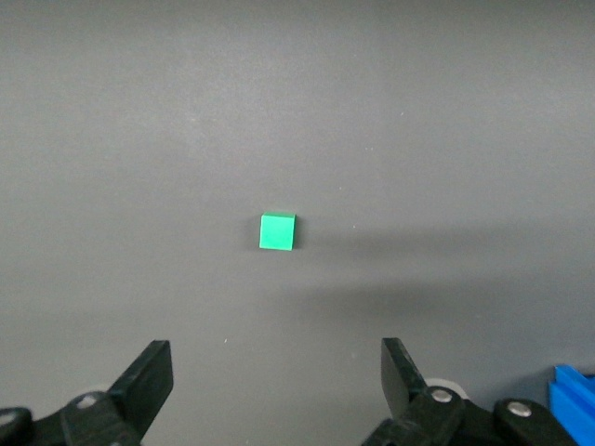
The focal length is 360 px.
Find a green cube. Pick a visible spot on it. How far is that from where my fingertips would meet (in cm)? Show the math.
Where the fingertips would meet: pixel (277, 363), depth ≈ 16.4 cm
Green cube: pixel (277, 231), depth ≈ 39.2 cm
Forward = object depth − fingertip depth = 39.2 − 16.4 = 22.8 cm
Right of the fingertips ≈ -1.4 cm
Down from the fingertips ≈ -5.7 cm
Straight-line distance = √(forward² + right² + down²) = √(22.8² + (-1.4)² + (-5.7)²) = 23.5 cm
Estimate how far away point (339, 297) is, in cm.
43.1
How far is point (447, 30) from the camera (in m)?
0.38
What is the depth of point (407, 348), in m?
0.44
